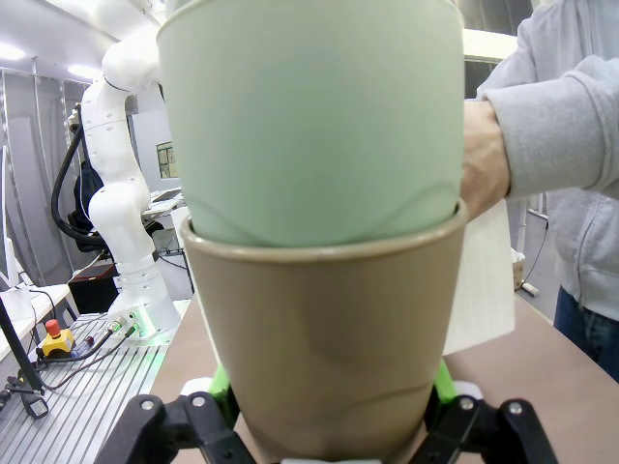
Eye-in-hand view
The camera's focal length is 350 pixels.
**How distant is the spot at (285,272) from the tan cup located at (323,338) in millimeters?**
Somewhere around 17 millimetres.

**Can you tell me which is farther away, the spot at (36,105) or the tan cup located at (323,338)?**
The spot at (36,105) is farther.

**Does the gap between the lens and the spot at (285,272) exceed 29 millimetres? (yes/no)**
yes

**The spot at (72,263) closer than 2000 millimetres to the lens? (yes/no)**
no

